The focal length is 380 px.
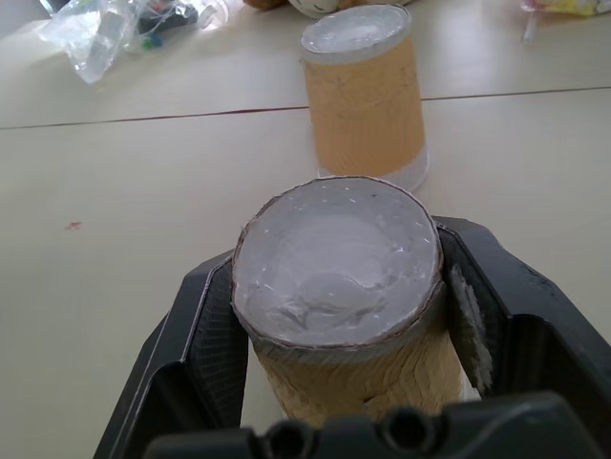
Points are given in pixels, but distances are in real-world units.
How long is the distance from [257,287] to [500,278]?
47 millimetres

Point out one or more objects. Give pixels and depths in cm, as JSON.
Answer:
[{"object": "ribbed paper cup", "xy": [340, 287], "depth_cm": 7.7}]

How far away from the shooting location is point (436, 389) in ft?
0.292

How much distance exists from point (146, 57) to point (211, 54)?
0.278 feet

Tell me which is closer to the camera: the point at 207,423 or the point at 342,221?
the point at 207,423

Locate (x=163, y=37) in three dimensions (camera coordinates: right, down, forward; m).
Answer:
(-0.175, -0.244, 0.476)

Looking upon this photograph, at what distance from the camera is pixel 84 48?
0.473 metres

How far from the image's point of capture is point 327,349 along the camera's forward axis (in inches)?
2.70

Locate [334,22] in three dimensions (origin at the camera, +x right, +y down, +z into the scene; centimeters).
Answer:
(1.7, -10.3, 18.6)

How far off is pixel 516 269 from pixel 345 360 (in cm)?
3.4

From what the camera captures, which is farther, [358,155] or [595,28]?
[595,28]

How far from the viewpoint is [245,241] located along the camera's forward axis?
91mm

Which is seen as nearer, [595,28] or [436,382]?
[436,382]

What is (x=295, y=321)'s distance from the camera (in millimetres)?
74

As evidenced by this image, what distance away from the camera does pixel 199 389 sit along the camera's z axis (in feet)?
0.210

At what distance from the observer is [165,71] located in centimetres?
40.1

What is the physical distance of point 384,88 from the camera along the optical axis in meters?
0.176

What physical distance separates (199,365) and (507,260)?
0.189ft
